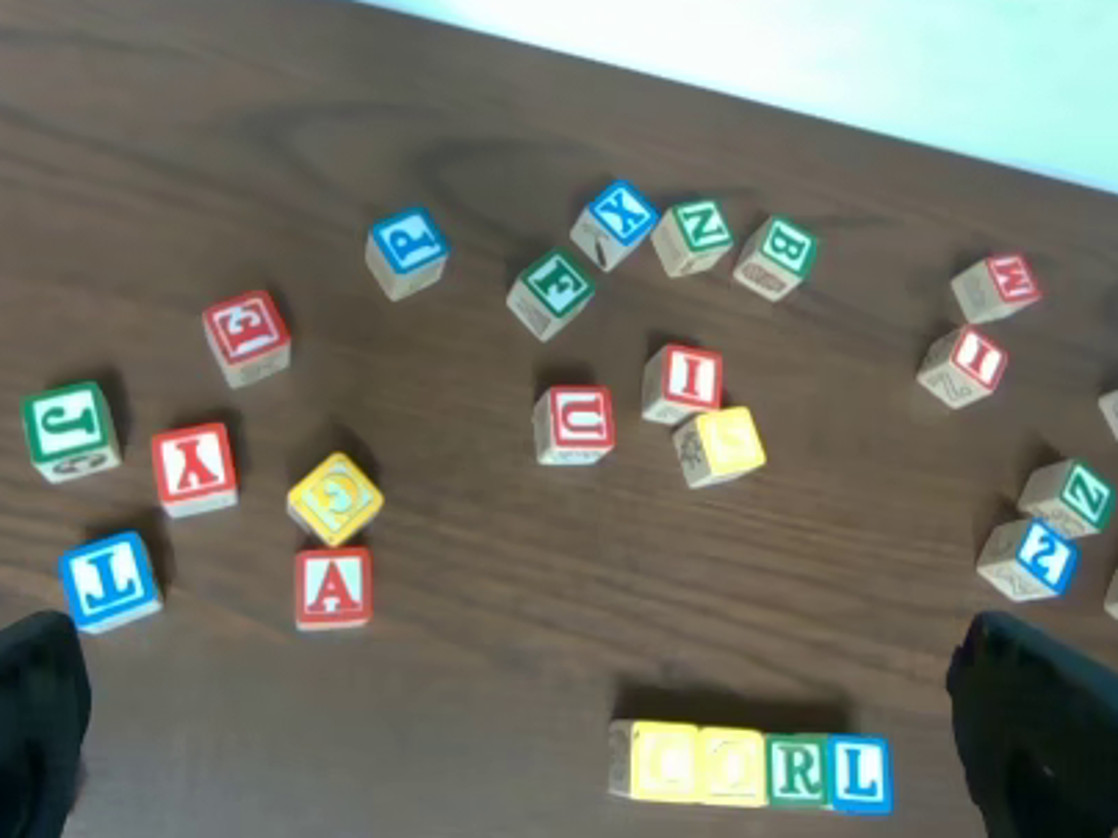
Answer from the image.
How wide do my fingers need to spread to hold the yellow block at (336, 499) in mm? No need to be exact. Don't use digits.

thirty-one millimetres

